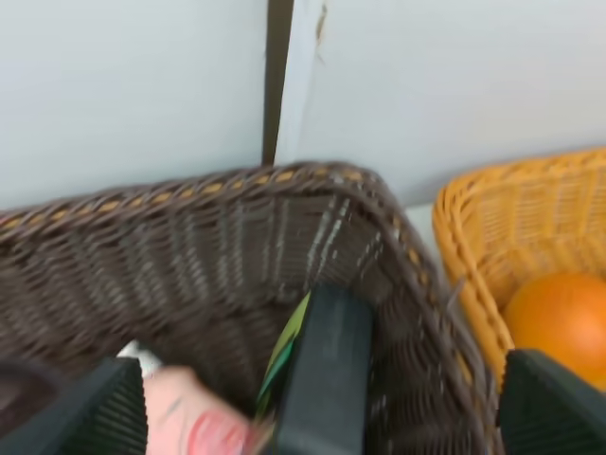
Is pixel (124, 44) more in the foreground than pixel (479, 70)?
Yes
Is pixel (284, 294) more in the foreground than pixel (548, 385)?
No
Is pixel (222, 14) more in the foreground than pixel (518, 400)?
No
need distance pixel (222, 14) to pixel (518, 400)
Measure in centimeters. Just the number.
23.0
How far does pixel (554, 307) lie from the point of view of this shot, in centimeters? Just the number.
30.7
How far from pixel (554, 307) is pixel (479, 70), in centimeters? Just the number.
14.0
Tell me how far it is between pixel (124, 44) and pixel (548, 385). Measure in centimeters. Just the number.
25.3
